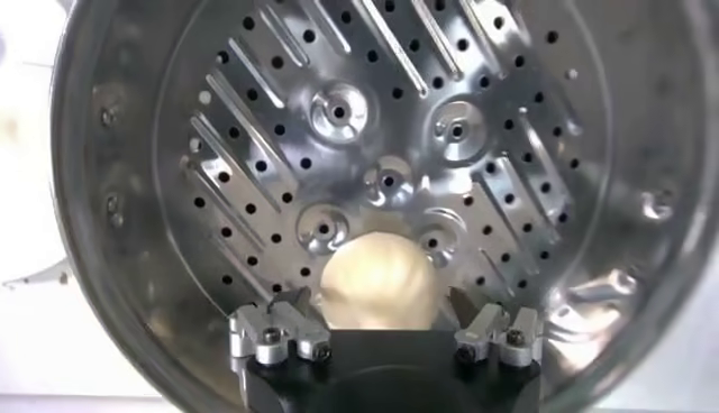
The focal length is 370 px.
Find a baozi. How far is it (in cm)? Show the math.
Location: (376, 281)
Endpoints: (320, 281), (436, 281)
Apparent span = 436 - 320 = 116 px
True span ≈ 7.4 cm
Distance = focal length * true span / apparent span = 370 * 7.4 / 116 = 23.6 cm
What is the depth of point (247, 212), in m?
0.236
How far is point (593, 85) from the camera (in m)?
0.217
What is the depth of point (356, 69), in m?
0.213
